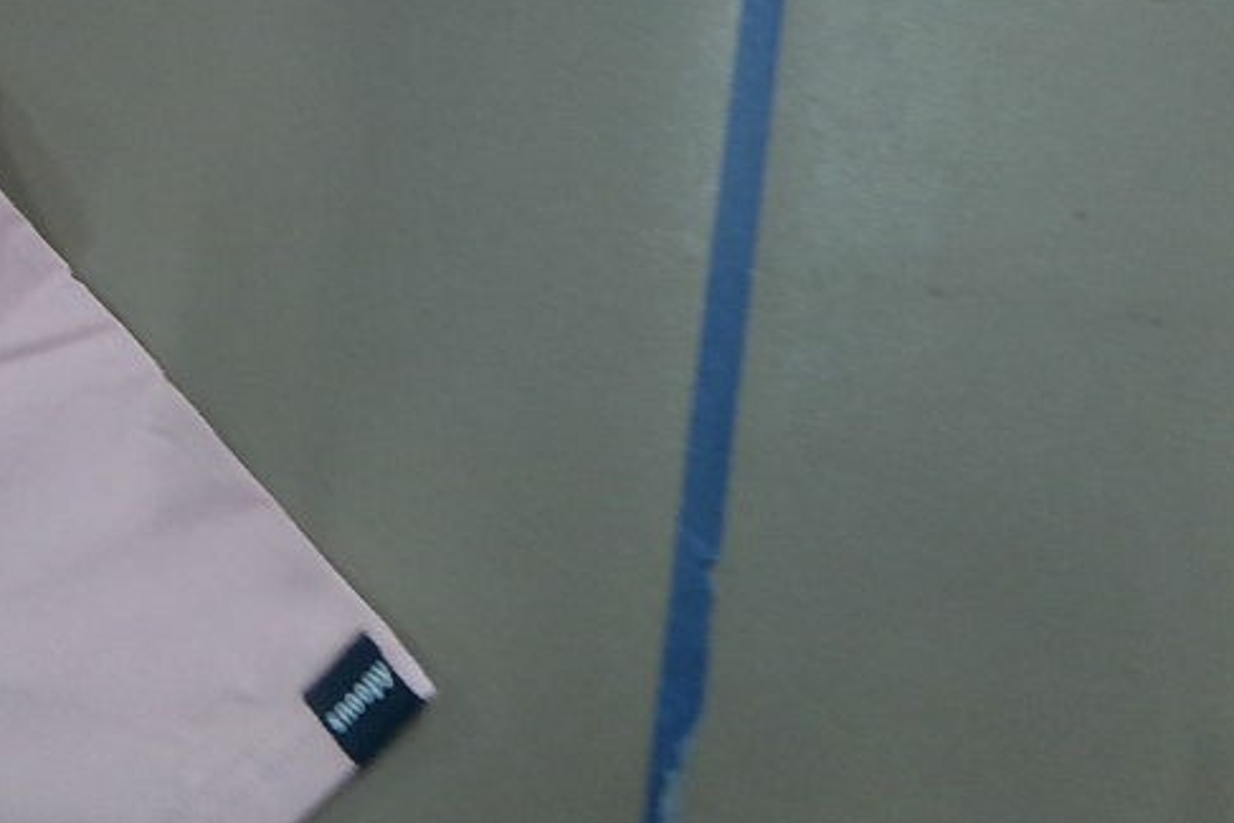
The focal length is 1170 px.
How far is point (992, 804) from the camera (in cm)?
23.9
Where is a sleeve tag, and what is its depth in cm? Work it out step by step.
Location: (366, 700)
Edge pixels: (333, 664), (394, 738)
Size in the image = sqrt((394 - 333)**2 + (738 - 664)**2) = 96 px
Actual size ~ 2.1 cm
Distance = focal length * actual size / size in the image = 1170 * 2.1 / 96 = 25.6 cm
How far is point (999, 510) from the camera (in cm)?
25.3
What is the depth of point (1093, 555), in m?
0.25
